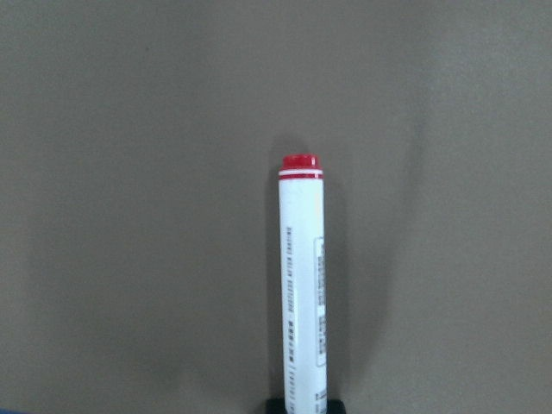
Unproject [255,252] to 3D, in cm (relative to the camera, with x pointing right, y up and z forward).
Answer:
(-0.8, -1.6, 15.1)

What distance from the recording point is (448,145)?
5.94 inches

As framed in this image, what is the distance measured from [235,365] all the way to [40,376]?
7.3 cm

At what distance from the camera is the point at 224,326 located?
151 millimetres

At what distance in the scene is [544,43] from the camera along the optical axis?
15.1 centimetres

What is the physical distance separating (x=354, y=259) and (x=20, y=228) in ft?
0.414

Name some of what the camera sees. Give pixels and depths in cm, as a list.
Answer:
- printed barrel [303, 285]: 13.1 cm

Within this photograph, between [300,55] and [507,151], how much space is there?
8.6cm

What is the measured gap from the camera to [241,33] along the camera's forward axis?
152mm

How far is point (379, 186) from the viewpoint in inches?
5.94

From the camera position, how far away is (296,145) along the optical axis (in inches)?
5.96

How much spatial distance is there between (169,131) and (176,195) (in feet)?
0.080

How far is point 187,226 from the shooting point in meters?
0.151

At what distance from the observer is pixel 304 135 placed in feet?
0.497

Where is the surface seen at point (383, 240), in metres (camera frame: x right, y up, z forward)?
(0.040, -0.012, 0.151)
